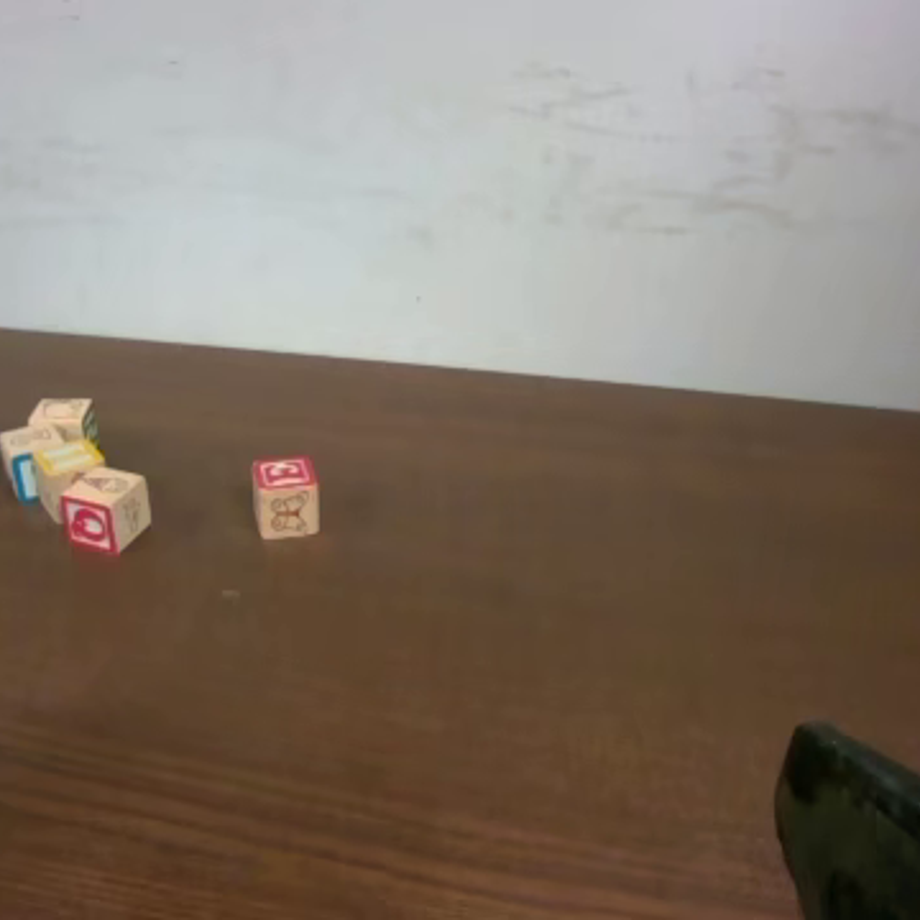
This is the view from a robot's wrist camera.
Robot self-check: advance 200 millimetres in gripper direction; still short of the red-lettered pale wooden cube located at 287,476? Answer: Yes.
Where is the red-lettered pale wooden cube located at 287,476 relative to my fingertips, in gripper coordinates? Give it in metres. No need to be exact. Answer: 0.05 left, 0.11 down, 0.31 forward
